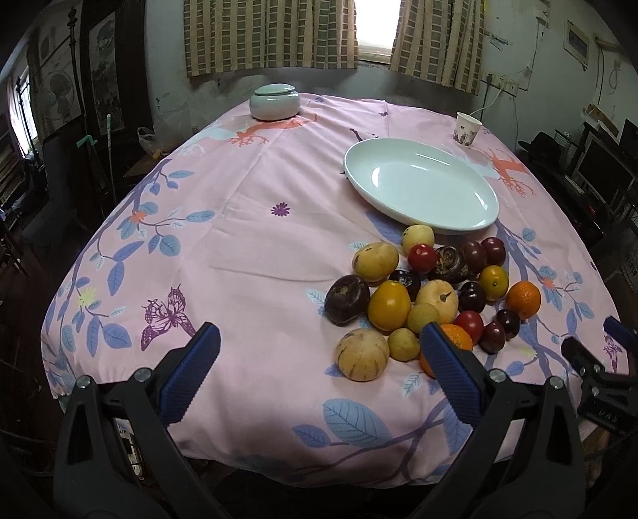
Q: depth from camera for point column 285, row 101
Roughly is fine.
A: 53 centimetres.
Q: What depth would a depth sensor at the camera report for point column 229, row 121? Roughly is fine.
A: 55 centimetres.
Q: Can you see whether point column 363, row 180 or point column 430, row 310 is farther from the camera?
A: Point column 363, row 180.
Q: please estimate depth for point column 334, row 92
Roughly is fine.
A: 108 centimetres.
Q: What's the range from the camera to point column 240, row 402? Roughly is fine.
A: 15 centimetres.
Q: Let me know the depth of point column 152, row 310. Roughly is fine.
A: 20 centimetres.
Q: Length of the straight line joining point column 240, row 402 and point column 285, row 101? Roughly is fine.
A: 63 centimetres.
